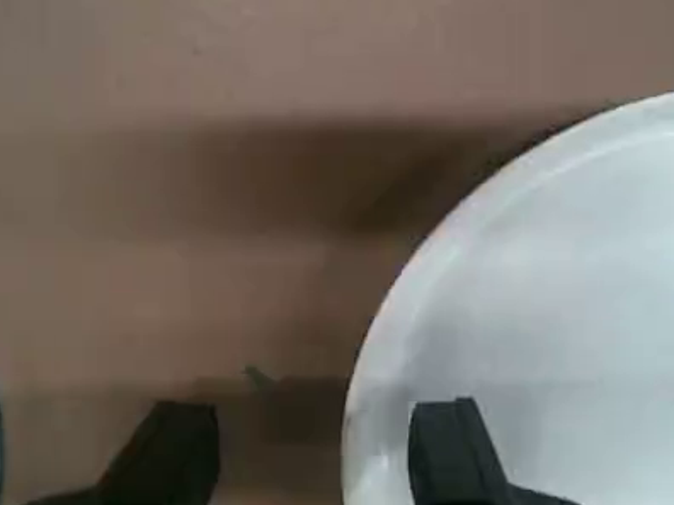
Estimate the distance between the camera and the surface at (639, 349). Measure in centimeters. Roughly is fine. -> Looks like 18 cm.
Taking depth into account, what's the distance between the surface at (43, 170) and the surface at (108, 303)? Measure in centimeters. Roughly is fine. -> Around 4 cm, point to point.
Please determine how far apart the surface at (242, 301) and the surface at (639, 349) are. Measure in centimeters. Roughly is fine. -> Approximately 11 cm.
